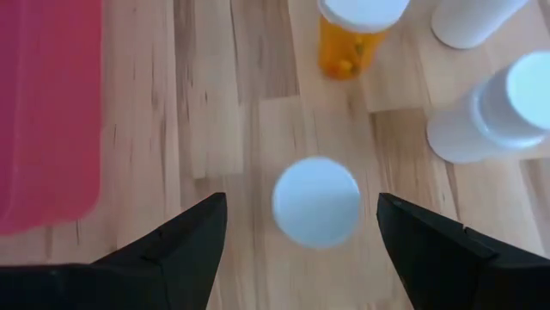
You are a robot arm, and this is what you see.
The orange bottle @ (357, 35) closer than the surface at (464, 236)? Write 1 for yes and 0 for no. 0
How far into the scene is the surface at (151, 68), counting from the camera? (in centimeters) about 20.5 cm
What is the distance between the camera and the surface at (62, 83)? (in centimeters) about 15.8 cm
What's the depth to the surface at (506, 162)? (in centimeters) about 17.9 cm
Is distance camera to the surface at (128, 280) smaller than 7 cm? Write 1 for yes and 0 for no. 1
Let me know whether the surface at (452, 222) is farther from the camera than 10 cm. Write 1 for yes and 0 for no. 0
